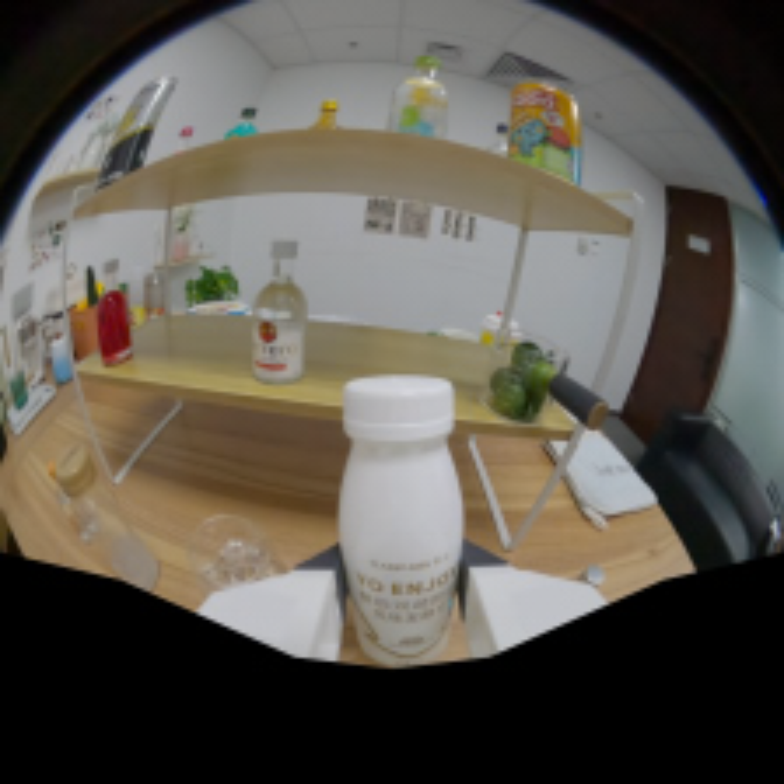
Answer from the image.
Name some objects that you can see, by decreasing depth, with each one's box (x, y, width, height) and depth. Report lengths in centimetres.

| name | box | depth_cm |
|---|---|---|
| green potted plant | [186, 266, 52, 42] | 119.0 |
| clear glass jar | [144, 273, 20, 45] | 51.6 |
| white notebook | [546, 430, 112, 84] | 37.6 |
| glass of green limes | [483, 336, 84, 88] | 19.5 |
| clear drinking glass | [189, 514, 98, 78] | 18.9 |
| clear glass liquor bottle | [252, 242, 56, 143] | 18.1 |

